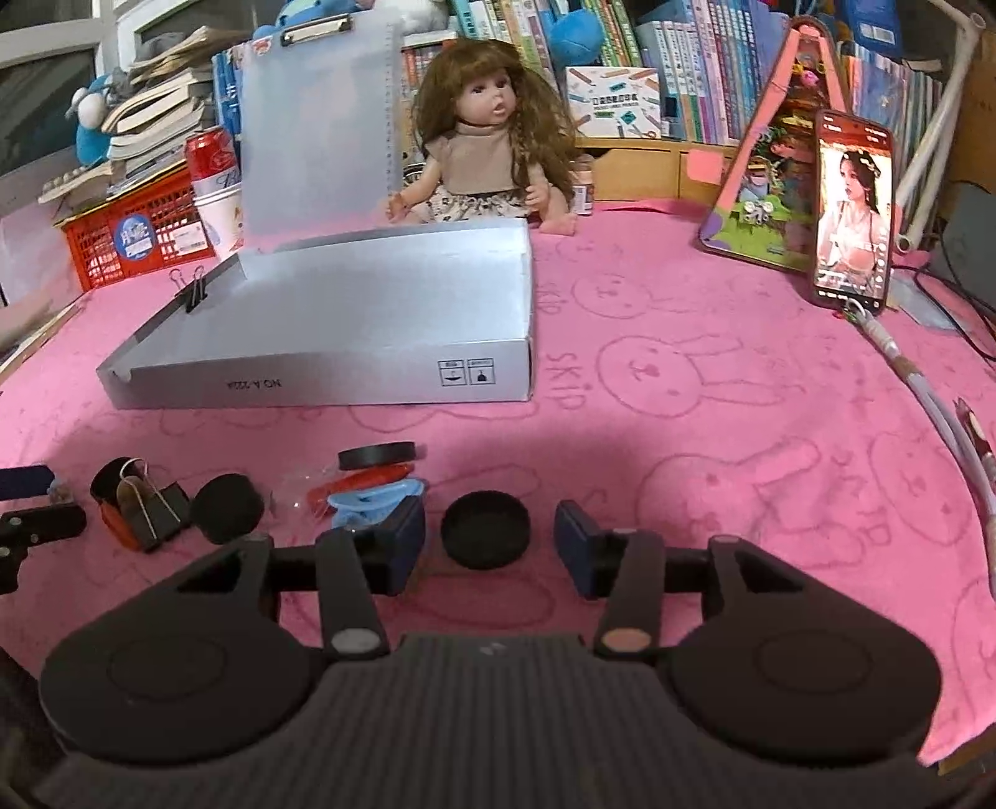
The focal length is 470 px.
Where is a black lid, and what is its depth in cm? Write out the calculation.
Location: (486, 538)
Opposite edges: (440, 530), (530, 530)
Size in the image = 530 - 440 = 90 px
Physical size ≈ 3.3 cm
Depth = focal length * physical size / size in the image = 470 * 3.3 / 90 = 17.2 cm
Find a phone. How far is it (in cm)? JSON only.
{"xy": [853, 211], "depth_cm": 26.7}
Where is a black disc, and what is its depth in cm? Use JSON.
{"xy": [376, 455], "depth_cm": 18.6}
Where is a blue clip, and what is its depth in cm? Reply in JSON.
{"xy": [373, 505], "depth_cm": 17.2}
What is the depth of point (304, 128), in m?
0.472
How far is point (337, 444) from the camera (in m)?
0.219
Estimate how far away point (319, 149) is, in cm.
48.1
